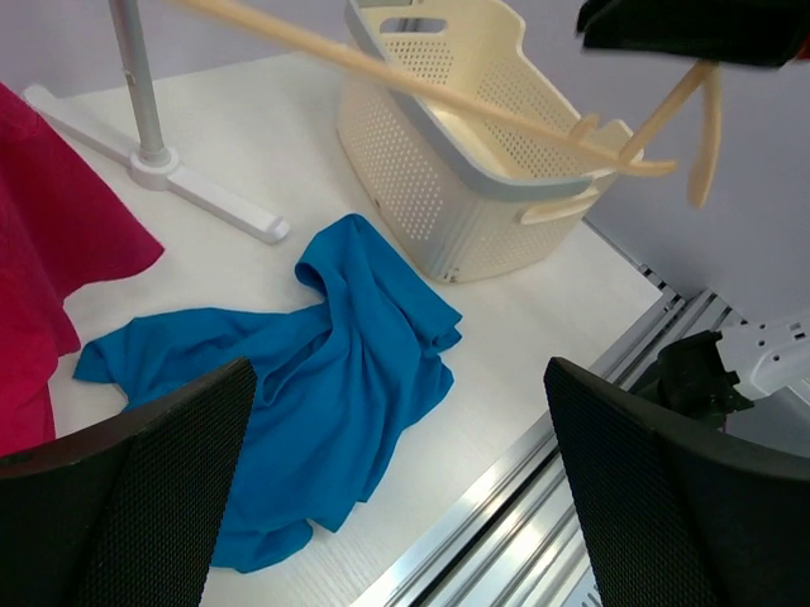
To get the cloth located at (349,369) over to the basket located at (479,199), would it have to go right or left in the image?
right

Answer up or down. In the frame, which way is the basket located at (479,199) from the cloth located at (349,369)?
up

